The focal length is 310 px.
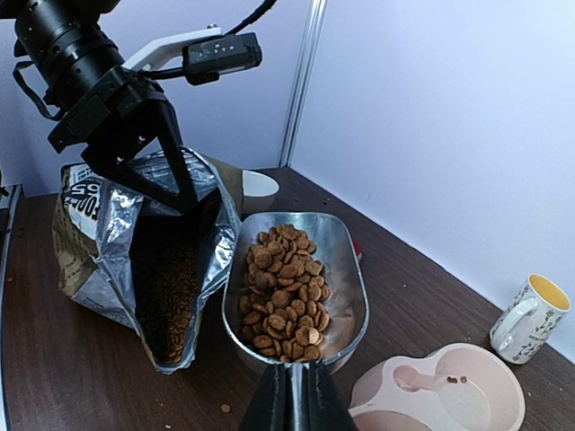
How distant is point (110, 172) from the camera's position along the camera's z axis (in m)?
0.181

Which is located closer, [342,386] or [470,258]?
[342,386]

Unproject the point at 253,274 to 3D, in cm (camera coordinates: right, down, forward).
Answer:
(-1.8, 2.9, 14.3)

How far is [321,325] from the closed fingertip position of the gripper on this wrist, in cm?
4.0

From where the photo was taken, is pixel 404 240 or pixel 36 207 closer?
pixel 36 207

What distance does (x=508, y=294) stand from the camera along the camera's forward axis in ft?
1.570

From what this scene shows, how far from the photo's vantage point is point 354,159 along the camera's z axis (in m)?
0.738

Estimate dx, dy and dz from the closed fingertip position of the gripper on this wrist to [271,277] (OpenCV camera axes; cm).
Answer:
(-1.1, -2.4, 5.2)

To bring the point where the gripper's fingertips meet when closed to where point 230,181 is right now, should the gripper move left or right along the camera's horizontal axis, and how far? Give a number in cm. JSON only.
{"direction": "left", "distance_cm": 4.7}

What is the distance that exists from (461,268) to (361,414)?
0.448 meters

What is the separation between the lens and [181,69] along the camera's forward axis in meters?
0.179

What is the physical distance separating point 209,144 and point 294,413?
2.455 ft

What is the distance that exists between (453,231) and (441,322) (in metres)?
0.224

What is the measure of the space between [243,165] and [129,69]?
2.288ft

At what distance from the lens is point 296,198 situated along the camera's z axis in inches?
27.63

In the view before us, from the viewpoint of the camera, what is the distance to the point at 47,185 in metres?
0.516

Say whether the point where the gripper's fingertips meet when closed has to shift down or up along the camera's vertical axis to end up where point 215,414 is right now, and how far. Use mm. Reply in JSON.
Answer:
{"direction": "down", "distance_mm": 135}

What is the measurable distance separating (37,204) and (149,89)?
0.489m

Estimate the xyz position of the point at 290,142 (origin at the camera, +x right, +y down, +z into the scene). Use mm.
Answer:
(-5, -213, 896)

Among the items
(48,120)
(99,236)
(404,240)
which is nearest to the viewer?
(99,236)

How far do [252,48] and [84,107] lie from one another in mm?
113

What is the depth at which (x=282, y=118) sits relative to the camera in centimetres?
86.3

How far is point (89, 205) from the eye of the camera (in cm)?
22.3

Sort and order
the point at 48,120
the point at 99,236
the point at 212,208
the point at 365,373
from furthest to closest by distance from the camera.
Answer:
the point at 48,120
the point at 365,373
the point at 212,208
the point at 99,236

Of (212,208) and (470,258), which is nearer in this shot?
(212,208)

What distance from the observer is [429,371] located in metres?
0.269

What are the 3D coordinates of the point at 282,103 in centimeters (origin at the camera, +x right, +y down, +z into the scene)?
(-2.8, -31.4, 83.6)
